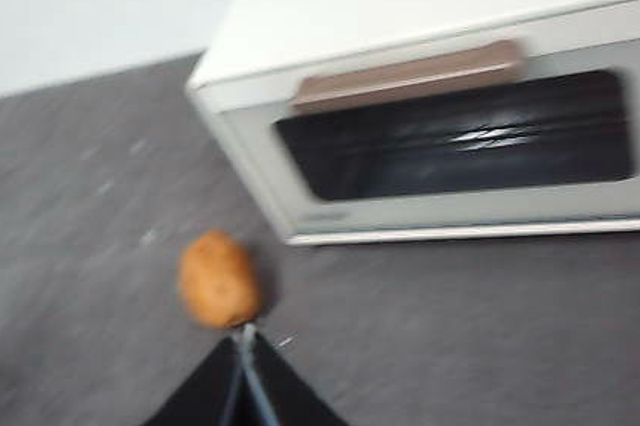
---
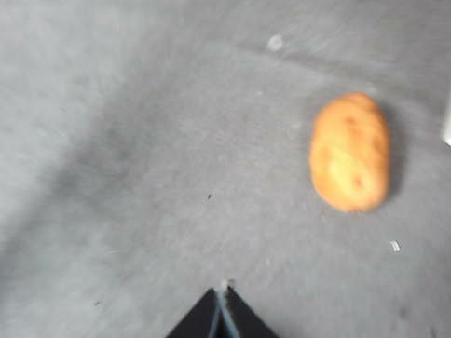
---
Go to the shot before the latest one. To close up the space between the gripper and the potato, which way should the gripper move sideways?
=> left
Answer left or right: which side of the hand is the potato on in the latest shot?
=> right
